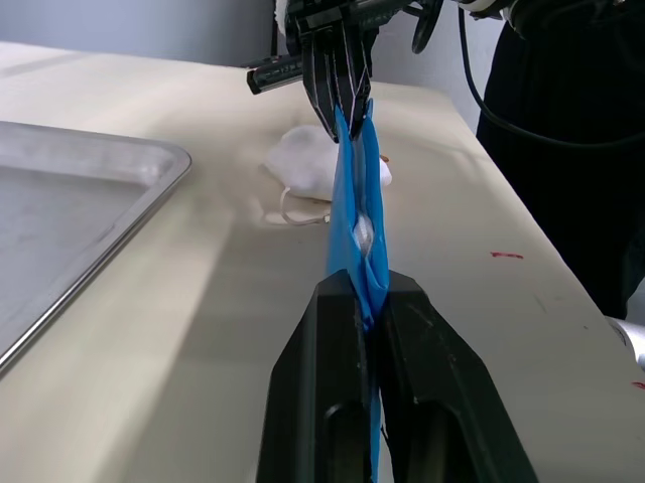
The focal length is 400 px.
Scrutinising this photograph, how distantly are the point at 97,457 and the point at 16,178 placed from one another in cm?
24.4

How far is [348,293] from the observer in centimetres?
7.7

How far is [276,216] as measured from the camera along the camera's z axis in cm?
25.6

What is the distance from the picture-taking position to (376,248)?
8.6 cm

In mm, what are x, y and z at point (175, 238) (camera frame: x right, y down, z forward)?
(-86, -2, 229)

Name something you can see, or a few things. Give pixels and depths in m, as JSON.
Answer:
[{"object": "blue fabric", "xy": [353, 192], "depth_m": 0.111}]

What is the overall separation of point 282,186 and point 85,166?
0.15 meters

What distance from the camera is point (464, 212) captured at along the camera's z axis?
0.28 m

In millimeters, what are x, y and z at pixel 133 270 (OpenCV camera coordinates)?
(-98, 14, 203)

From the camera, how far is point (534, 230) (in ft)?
0.88

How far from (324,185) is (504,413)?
0.725ft

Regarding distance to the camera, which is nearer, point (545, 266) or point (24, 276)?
point (24, 276)

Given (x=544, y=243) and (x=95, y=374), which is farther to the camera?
(x=544, y=243)

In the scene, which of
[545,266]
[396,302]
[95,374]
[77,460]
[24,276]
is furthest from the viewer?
[545,266]

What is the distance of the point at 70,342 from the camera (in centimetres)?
16.1

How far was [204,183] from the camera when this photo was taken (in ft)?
0.95

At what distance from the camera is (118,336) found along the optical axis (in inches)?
6.51
